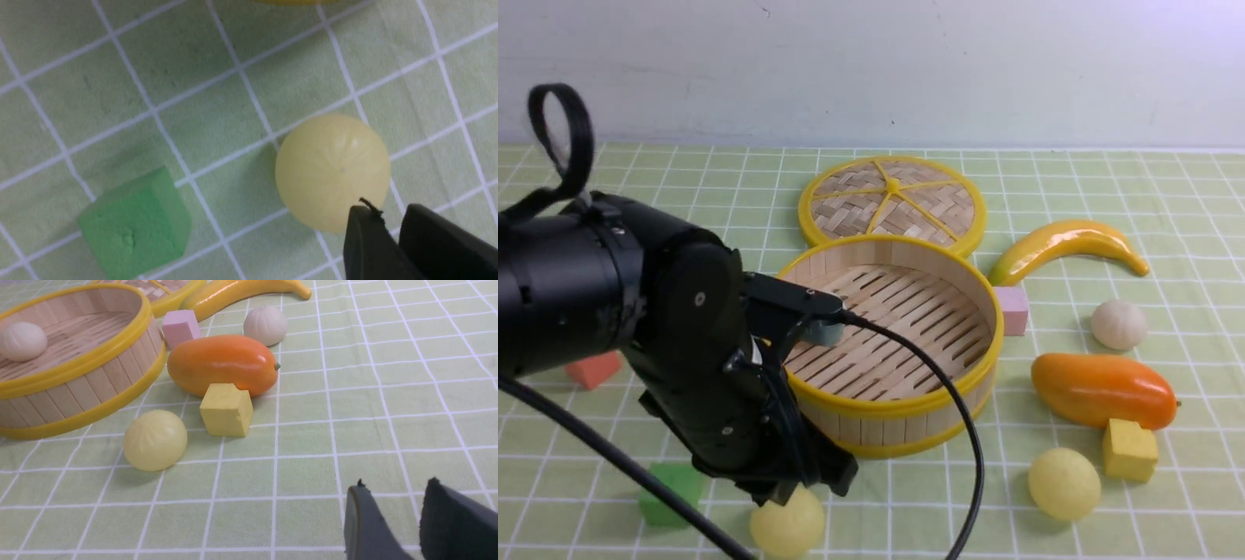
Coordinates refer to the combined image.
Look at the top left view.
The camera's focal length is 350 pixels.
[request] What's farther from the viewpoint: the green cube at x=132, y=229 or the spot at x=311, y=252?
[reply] I'd go with the spot at x=311, y=252.
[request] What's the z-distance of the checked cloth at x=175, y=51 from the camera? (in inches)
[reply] Around 6.8 inches.
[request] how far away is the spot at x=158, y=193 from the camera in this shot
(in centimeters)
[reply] About 15.3 centimeters.
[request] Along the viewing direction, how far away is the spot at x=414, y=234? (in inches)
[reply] Its depth is about 4.0 inches.
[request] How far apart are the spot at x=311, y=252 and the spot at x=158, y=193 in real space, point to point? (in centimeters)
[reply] Looks like 9.4 centimeters.
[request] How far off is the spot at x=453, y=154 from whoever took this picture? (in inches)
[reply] Roughly 7.6 inches from the viewpoint.
